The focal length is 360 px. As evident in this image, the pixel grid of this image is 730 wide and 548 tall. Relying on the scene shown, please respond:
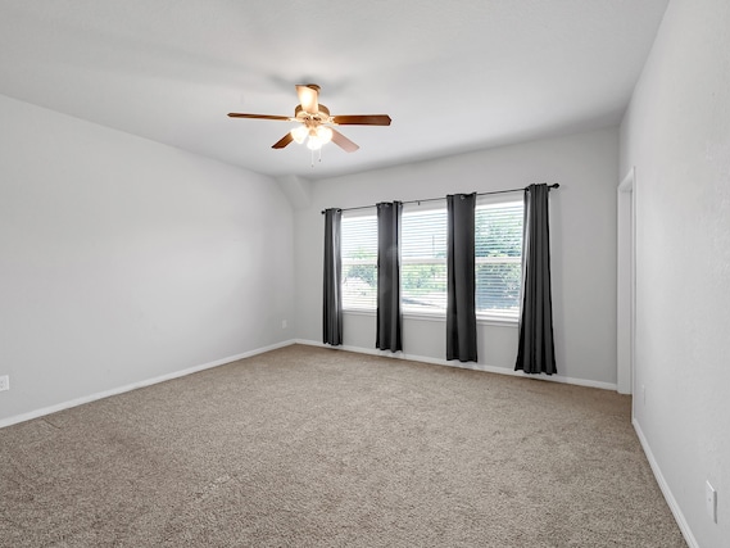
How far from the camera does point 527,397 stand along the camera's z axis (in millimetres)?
3381

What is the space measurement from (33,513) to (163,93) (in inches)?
108

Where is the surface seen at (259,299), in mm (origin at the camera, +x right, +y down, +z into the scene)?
(-1494, 363, 5098)

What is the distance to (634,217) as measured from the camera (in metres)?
2.70

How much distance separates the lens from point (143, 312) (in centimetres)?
369

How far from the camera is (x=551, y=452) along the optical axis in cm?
239

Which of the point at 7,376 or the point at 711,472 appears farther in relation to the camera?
the point at 7,376

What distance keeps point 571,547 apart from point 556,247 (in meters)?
2.88

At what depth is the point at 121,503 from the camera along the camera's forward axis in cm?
184

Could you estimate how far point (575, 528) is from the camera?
170 cm

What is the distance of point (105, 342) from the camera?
11.1ft

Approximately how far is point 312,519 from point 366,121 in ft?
7.80

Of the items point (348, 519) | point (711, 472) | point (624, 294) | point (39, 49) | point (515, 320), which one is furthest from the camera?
point (515, 320)

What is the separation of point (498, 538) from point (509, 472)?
58 centimetres

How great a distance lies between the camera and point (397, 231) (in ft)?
15.4

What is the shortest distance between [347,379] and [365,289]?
156cm

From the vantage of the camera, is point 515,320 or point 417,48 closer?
point 417,48

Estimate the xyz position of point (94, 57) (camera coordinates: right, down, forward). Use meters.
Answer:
(-1.71, -1.37, 2.25)

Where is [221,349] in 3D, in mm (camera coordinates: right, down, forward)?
(-1818, 955, 4535)

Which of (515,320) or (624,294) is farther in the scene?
(515,320)

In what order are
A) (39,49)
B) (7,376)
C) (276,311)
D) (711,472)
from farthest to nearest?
(276,311)
(7,376)
(39,49)
(711,472)

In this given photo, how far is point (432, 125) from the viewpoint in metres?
3.41

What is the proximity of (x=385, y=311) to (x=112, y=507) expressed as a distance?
11.3ft
